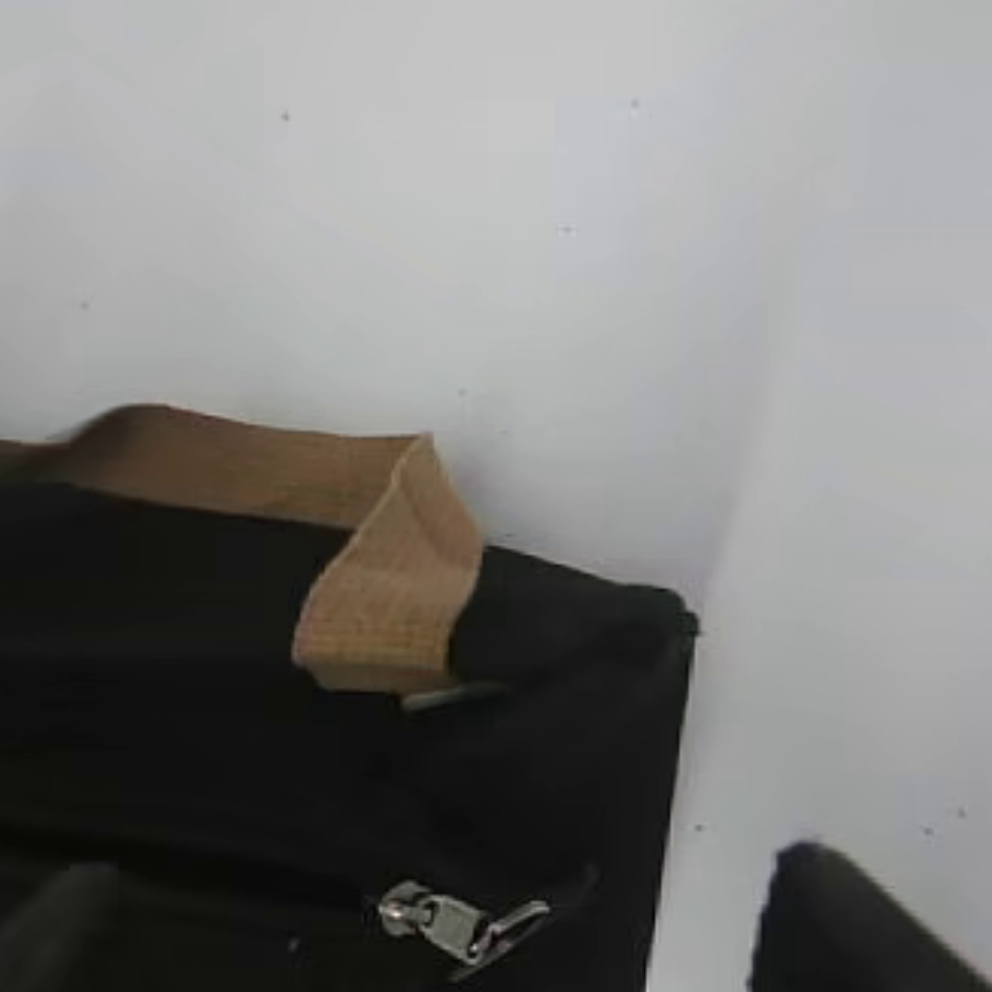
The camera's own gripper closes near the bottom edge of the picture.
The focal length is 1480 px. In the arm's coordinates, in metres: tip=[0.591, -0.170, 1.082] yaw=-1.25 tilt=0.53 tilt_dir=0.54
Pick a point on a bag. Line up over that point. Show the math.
Bag: pixel (226, 662)
Where the gripper would land: (544, 879)
Offset right in the picture ≈ -0.050 m
Offset up in the picture ≈ 0.038 m
Picture right, in the arm's axes = (cos(yaw), sin(yaw)) = (cos(-1.25), sin(-1.25)) = (0.315, -0.949)
Picture up, in the arm's axes = (-sin(yaw), cos(yaw)) = (0.949, 0.315)
Move = offset right * picture right + offset up * picture up = -0.050 * (0.315, -0.949) + 0.038 * (0.949, 0.315) = (0.020, 0.059) m
New position = tip + move = (0.591, -0.170) + (0.020, 0.059) = (0.611, -0.111) m
Distance to move = sqrt(0.020^2 + 0.059^2) = 0.062 m
Lined up to begin with (within 0.02 m)? 0.062 >= 0.02, so no
